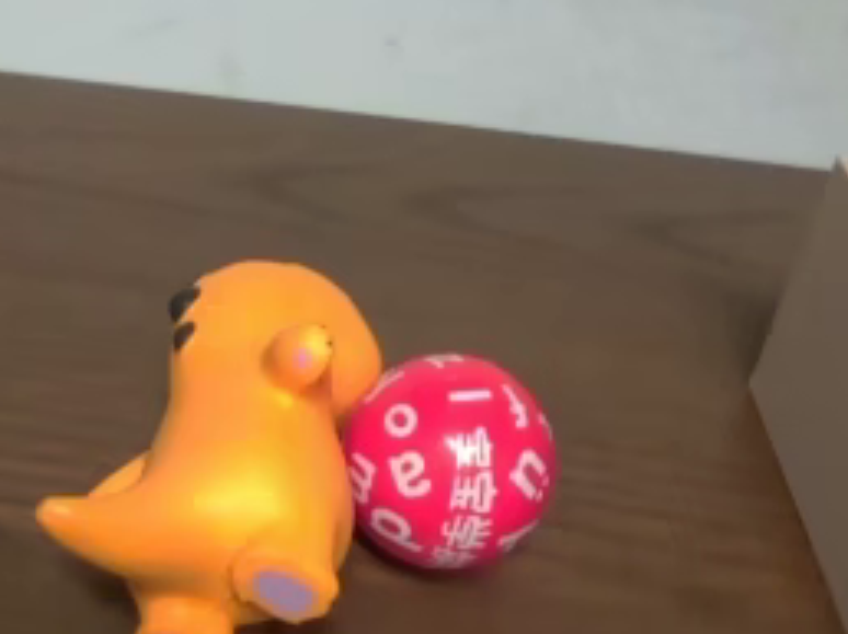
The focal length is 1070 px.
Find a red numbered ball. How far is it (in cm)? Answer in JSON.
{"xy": [451, 441], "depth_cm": 29.2}
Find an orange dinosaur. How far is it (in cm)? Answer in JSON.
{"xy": [215, 523], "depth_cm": 25.3}
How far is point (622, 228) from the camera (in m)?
0.533
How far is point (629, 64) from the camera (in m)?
0.595
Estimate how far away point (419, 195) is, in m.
0.538
